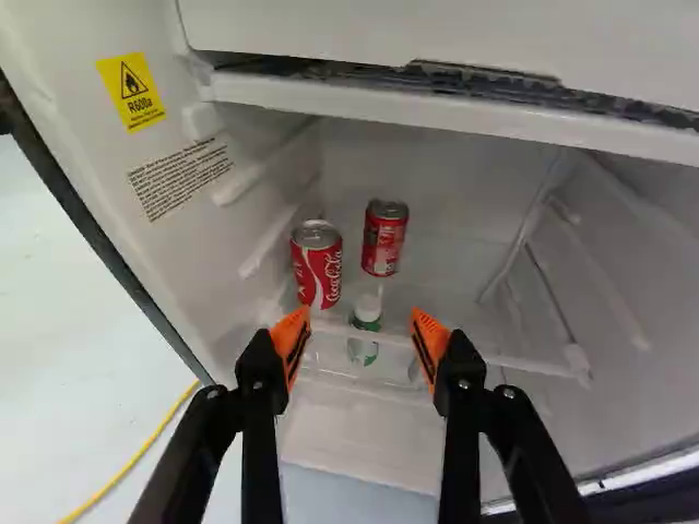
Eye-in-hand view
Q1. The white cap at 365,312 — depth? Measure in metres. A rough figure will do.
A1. 0.38 m

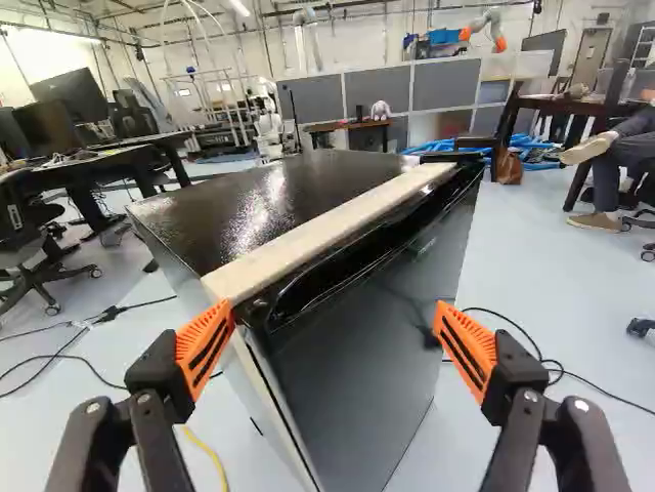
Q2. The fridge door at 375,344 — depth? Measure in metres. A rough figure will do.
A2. 0.32 m

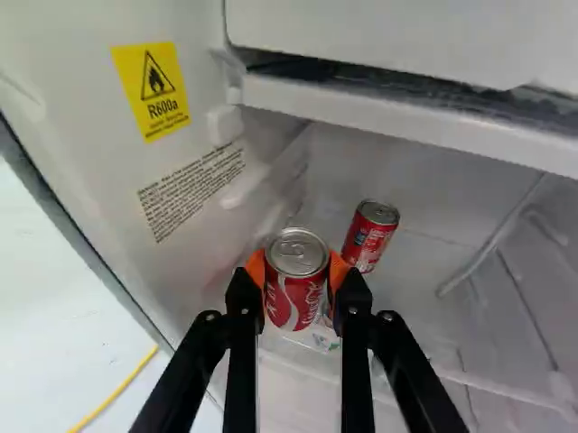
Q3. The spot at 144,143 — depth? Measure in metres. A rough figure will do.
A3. 0.09 m

